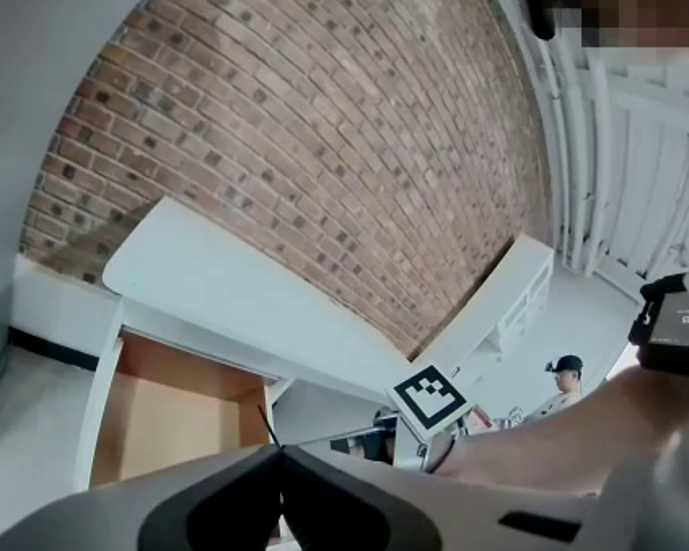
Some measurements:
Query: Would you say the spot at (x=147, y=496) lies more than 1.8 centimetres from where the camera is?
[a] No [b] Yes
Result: b
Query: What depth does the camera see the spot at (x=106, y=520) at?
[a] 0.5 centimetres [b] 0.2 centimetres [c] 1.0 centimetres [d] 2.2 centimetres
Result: d
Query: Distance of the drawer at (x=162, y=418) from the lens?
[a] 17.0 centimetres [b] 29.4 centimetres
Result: b
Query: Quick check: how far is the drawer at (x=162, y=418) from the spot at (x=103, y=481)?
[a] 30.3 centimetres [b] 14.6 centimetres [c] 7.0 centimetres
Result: b
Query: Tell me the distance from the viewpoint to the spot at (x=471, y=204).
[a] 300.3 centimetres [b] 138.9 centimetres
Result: b
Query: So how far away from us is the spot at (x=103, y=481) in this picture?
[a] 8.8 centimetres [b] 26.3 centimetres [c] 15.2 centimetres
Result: c
